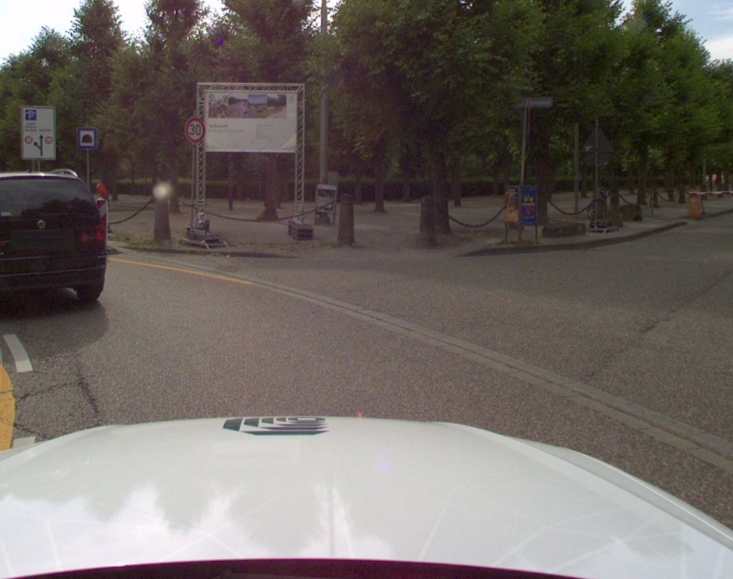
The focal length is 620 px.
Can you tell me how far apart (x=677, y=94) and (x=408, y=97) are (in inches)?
841

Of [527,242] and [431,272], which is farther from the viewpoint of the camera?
[527,242]

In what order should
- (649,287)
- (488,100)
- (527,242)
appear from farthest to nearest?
(488,100), (527,242), (649,287)

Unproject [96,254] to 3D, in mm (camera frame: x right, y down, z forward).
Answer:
(-3180, -377, 6974)

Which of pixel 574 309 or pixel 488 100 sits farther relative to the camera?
pixel 488 100

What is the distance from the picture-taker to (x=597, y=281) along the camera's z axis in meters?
9.98

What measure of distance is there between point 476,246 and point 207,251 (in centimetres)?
607

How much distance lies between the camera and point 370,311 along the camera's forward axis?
746cm

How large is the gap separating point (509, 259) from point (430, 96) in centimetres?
514

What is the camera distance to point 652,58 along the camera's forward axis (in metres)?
27.4

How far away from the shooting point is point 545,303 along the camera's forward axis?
8.13m

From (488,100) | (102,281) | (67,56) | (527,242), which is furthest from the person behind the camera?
(67,56)

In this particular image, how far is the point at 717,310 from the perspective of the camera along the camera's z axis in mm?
7884

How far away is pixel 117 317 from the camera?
22.9 ft

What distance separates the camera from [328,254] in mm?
13204

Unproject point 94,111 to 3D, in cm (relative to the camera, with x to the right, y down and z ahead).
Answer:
(-1331, -837, 2794)

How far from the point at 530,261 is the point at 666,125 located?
23.0 meters

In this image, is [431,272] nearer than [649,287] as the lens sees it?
No

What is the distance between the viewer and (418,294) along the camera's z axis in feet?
28.2

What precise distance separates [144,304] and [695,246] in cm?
1280

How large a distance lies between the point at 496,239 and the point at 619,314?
850 centimetres

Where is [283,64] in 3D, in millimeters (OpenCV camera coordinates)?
(-2792, -7361, 19879)

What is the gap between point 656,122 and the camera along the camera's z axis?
103 feet
